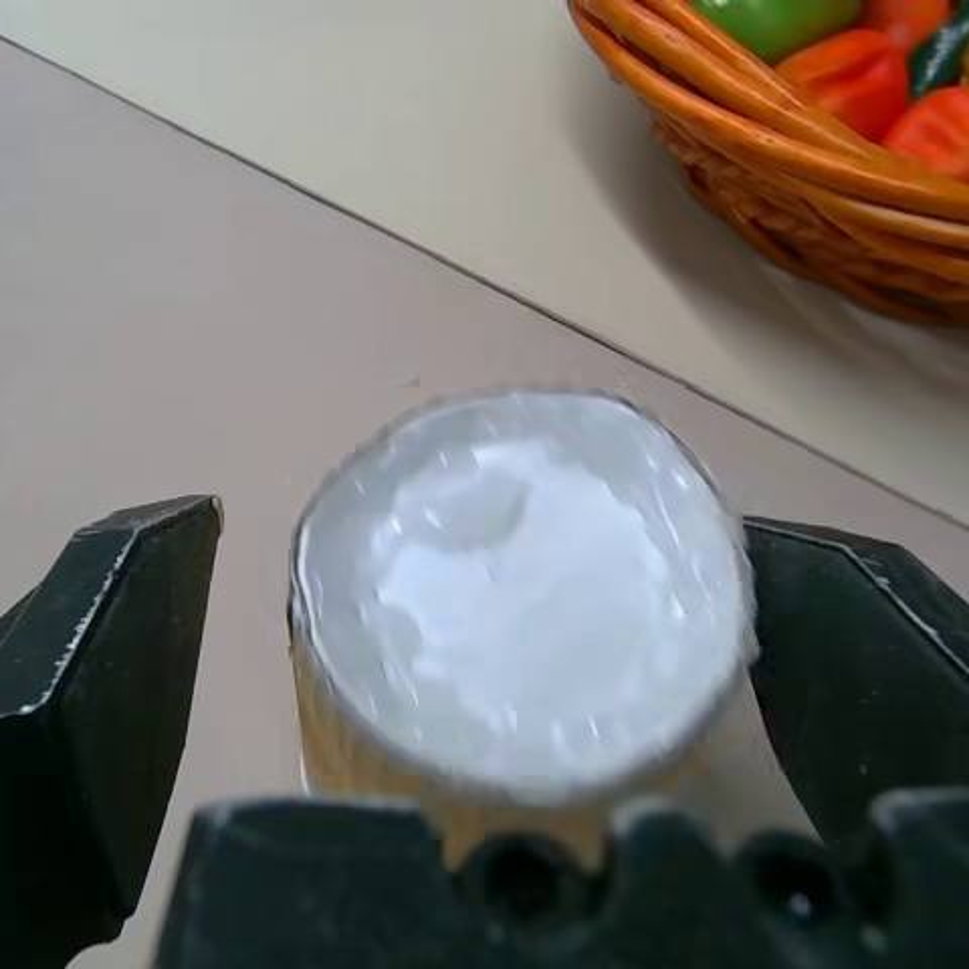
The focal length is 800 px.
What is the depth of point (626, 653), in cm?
8.4
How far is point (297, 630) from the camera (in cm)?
8.9
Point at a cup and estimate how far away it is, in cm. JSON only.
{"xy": [521, 586], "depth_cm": 8.8}
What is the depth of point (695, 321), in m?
0.23
